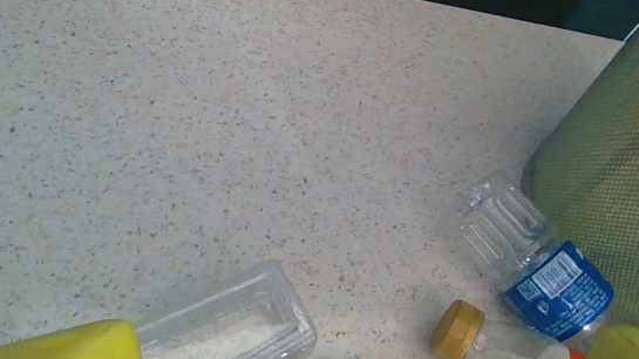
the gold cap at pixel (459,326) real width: 3 centimeters.
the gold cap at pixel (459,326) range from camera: 28 centimeters.
